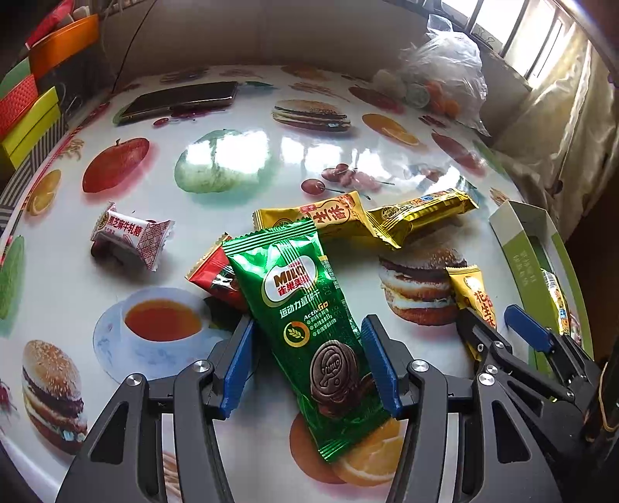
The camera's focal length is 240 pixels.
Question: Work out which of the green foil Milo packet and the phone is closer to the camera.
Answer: The green foil Milo packet.

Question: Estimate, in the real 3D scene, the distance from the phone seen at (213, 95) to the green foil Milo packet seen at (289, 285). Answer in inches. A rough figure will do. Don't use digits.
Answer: Eleven inches.

